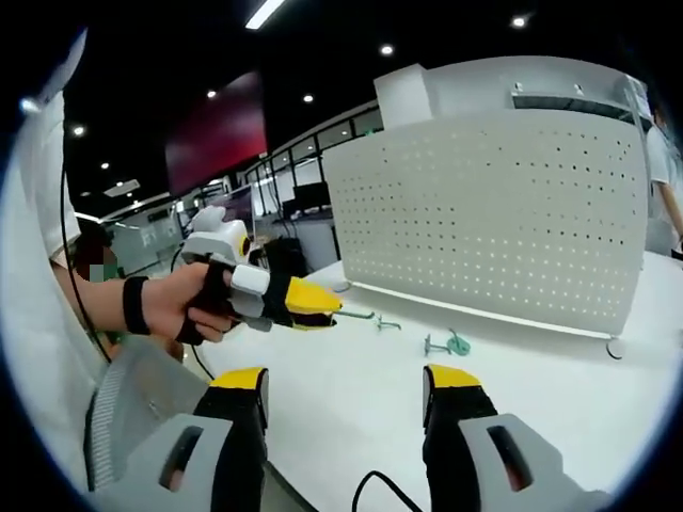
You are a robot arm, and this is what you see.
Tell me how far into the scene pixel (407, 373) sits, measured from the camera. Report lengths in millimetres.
Around 297 millimetres
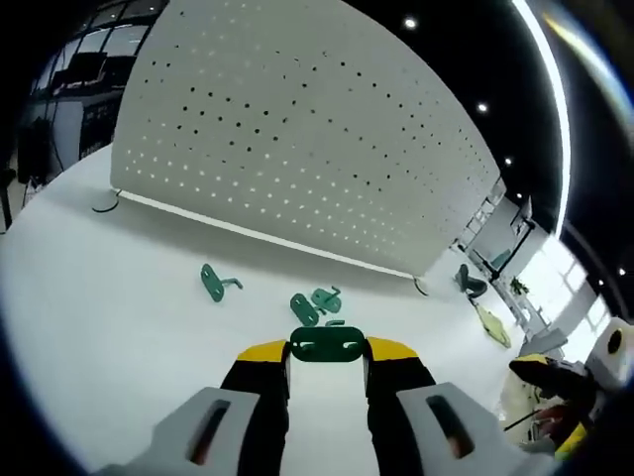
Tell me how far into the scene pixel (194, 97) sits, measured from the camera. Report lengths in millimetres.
Around 173 millimetres
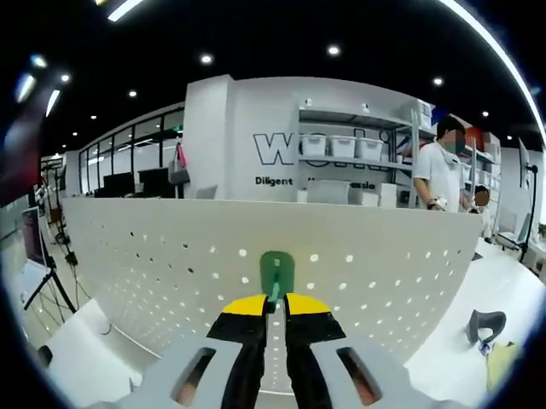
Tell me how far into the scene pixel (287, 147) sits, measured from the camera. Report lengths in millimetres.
Around 2395 millimetres
